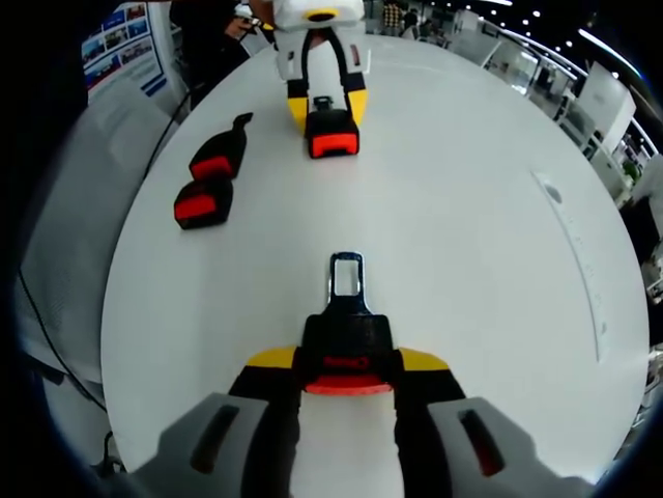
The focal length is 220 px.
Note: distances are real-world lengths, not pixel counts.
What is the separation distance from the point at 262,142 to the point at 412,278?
0.733 feet

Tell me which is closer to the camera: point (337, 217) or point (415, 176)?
point (337, 217)

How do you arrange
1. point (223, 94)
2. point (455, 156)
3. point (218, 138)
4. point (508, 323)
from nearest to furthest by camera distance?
point (508, 323) → point (218, 138) → point (455, 156) → point (223, 94)

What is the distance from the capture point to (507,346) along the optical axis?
0.409 ft

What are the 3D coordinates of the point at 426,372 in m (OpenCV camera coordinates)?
(0.037, 0.051, 0.079)

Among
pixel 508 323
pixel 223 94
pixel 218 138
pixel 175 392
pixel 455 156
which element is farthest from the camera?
pixel 223 94

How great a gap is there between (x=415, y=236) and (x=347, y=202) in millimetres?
63

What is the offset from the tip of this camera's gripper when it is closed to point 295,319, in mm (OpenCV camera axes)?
(-33, -19, 14)

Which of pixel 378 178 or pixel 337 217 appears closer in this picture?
pixel 337 217

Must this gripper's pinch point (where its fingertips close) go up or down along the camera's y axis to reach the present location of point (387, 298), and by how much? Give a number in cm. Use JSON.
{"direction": "up", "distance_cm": 3.2}

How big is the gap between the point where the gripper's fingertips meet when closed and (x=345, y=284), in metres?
0.048

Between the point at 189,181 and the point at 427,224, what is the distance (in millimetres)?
261

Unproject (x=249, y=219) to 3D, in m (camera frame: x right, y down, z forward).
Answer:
(-0.077, -0.030, 0.176)

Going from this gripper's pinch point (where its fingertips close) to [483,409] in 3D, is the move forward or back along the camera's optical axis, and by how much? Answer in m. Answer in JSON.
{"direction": "back", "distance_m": 0.077}

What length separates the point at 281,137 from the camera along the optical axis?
231mm

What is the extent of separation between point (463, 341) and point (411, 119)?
0.282 m

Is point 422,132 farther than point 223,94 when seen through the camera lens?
No

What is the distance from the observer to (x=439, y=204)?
0.184 metres

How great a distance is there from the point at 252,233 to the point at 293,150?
0.110 m

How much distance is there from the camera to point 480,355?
0.124 m

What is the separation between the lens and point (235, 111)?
28.1cm

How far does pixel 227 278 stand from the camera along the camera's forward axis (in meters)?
0.152

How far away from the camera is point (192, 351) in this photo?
0.125 metres

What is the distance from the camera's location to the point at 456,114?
280mm

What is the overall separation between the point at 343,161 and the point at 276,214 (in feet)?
0.290

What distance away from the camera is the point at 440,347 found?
0.424 ft

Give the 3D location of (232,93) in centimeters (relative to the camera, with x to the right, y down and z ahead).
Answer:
(-22.6, -33.9, 33.0)
